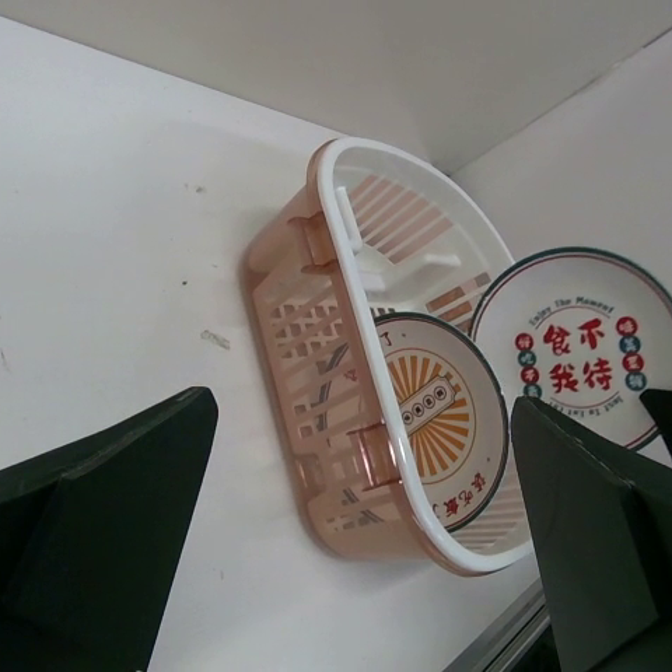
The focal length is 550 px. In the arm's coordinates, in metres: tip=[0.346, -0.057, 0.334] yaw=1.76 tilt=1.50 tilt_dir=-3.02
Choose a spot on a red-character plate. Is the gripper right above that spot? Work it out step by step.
Red-character plate: at (576, 329)
Spot straight below the gripper: (8, 568)
Gap right in the image ≈ 0.334 m
Gap up in the image ≈ 0.226 m
Image right, in the arm's axes = (cos(yaw), sin(yaw)) = (cos(1.76), sin(1.76)) = (-0.188, 0.982)
Image up, in the arm's axes = (-sin(yaw), cos(yaw)) = (-0.982, -0.188)
Move = gap right * image right + gap up * image up = 0.334 * (-0.188, 0.982) + 0.226 * (-0.982, -0.188) = (-0.285, 0.285) m
Target = tip + move = (0.346, -0.057) + (-0.285, 0.285) = (0.061, 0.228) m
Distance to move = sqrt((-0.285)^2 + 0.285^2) = 0.403 m
Lined up (within 0.02 m)? 0.403 >= 0.02, so no
